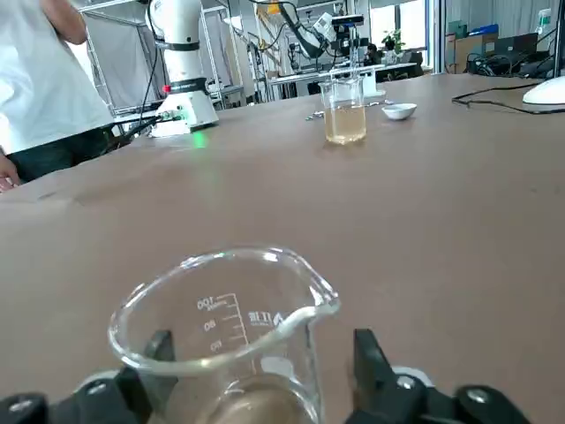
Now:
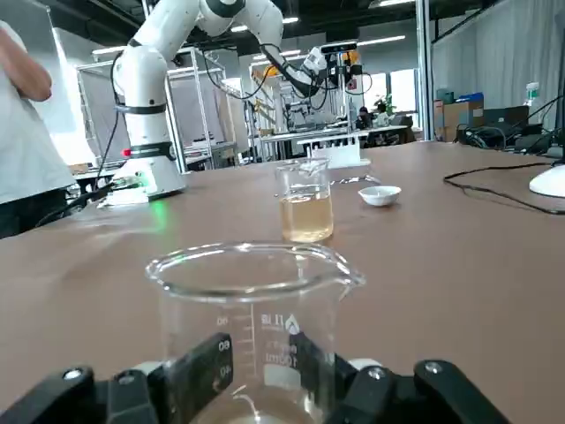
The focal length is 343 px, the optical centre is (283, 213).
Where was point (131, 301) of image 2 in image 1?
[230, 178]
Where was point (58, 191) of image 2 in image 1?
[100, 129]
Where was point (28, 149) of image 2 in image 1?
[73, 90]
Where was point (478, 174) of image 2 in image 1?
[483, 94]
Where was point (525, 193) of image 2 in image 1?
[519, 103]
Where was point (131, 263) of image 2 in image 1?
[212, 163]
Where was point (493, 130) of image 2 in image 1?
[501, 58]
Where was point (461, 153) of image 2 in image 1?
[469, 81]
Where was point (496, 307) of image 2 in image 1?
[483, 158]
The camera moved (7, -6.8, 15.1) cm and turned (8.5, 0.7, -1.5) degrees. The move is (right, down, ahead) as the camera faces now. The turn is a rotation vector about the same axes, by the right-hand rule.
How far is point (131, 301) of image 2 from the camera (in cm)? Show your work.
Match in image 1: (230, 178)
Lens distortion: small
With the camera's turn undone = (230, 178) rotated by (-8.5, -0.7, 1.5) degrees = (226, 228)
Disparity in x = 226 - 131 = 95 px
Pixels from centre = 226 - 283 = -57 px
Depth = (focal length × move right - pixels from centre × move ahead) / disparity = (343 × 7 - (-57) × 15.1) / 95 = (2401 - (-860.7)) / 95 = 3261.7 / 95 = 34.3 cm
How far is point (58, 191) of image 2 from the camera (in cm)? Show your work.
Match in image 1: (100, 129)
Lens distortion: small
With the camera's turn undone = (100, 129) rotated by (-8.5, -0.7, 1.5) degrees = (101, 176)
Disparity in x = 101 - 58 = 43 px
Pixels from centre = 101 - 283 = -182 px
Depth = (focal length × move right - pixels from centre × move ahead) / disparity = (343 × 7 - (-182) × 15.1) / 43 = (2401 - (-2748.2)) / 43 = 5149.2 / 43 = 119.7 cm
